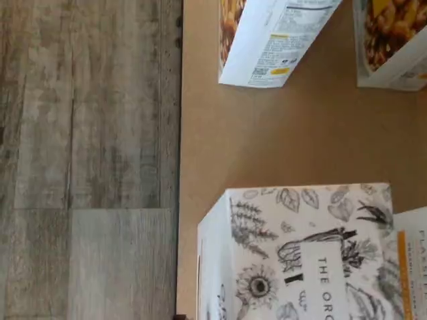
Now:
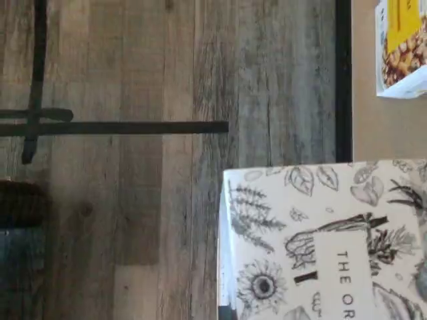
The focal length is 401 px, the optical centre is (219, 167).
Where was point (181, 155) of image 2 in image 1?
out of view
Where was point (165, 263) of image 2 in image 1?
out of view
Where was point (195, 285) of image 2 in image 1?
out of view
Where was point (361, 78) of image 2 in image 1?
[198, 55]
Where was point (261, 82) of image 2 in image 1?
[64, 66]
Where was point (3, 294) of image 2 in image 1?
out of view
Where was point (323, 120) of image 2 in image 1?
[161, 126]
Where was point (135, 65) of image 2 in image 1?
out of view
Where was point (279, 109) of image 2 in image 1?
[92, 108]
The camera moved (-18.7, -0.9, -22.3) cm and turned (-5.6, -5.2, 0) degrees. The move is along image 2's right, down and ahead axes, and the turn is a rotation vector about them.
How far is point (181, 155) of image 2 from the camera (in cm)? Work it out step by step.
In image 1: out of view, so can't triangulate
Depth ≈ 61.8 cm
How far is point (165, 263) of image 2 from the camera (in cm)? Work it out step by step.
In image 1: out of view, so can't triangulate
Depth ≈ 59.8 cm
